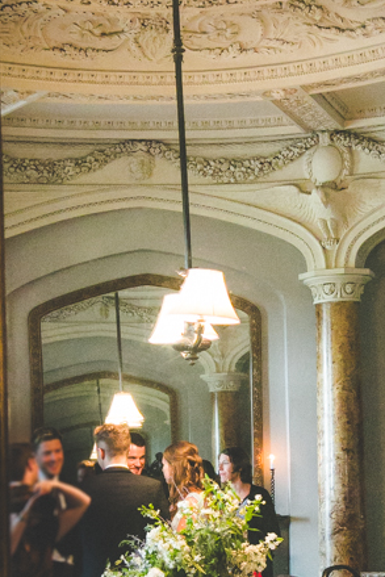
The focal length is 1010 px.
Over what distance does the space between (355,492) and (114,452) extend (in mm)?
1025

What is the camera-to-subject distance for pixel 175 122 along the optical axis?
3604 millimetres

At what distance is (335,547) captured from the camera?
3.42 metres

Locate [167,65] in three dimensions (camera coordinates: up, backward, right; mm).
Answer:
(783, -3652, -84)

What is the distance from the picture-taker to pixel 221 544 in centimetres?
325

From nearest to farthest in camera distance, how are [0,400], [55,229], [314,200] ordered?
[0,400]
[55,229]
[314,200]

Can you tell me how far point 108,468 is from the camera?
2806mm

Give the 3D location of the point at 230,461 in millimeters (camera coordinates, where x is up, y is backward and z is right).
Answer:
(-579, -3332, 126)

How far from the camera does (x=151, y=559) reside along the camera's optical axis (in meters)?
3.05

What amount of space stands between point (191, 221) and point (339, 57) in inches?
47.6

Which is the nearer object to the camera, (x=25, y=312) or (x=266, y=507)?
(x=25, y=312)

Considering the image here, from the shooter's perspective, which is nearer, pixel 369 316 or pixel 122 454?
pixel 122 454

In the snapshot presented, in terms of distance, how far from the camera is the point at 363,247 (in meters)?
3.70

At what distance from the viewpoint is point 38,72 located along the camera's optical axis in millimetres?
3123

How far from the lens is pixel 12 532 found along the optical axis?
254 cm

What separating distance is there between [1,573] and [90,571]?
0.31 meters

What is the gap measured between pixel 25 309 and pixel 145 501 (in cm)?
68

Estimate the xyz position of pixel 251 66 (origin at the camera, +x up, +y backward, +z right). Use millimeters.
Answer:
(857, -3990, 232)

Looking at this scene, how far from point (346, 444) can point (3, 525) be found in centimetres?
142

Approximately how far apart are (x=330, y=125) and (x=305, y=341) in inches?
34.1

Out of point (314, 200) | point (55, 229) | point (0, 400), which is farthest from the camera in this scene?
point (314, 200)

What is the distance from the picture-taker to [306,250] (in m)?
3.62

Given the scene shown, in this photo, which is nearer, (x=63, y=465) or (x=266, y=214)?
(x=63, y=465)
